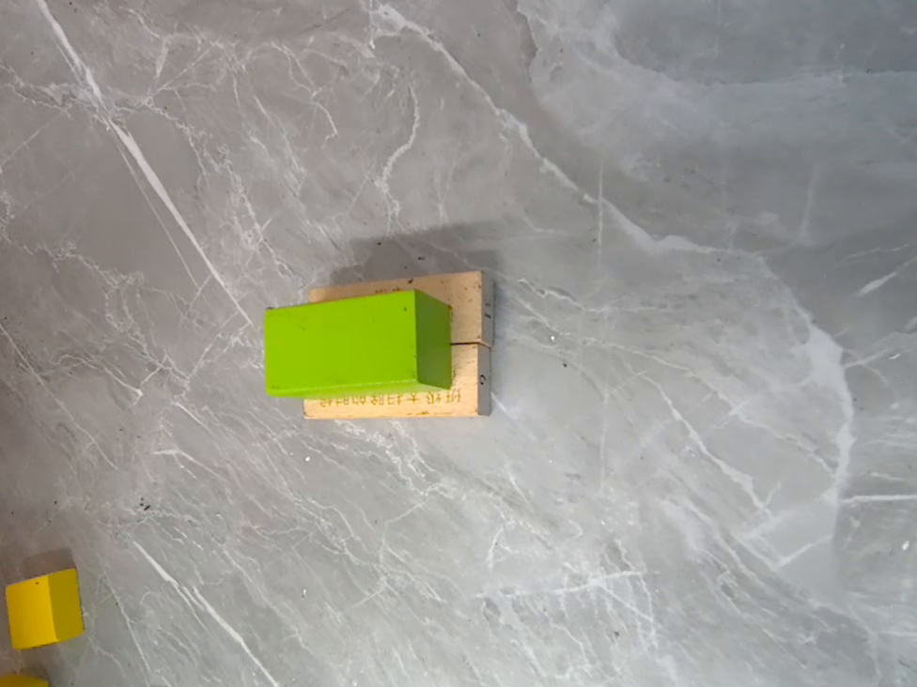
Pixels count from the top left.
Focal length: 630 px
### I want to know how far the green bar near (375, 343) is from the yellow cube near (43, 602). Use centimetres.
Looks like 22.1 cm.

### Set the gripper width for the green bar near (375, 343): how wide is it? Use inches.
roughly 1.2 in

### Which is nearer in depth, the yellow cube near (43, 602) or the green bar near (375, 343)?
The green bar is closest.

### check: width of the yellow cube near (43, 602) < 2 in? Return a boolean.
True

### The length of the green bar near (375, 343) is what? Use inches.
That's around 2.6 in.

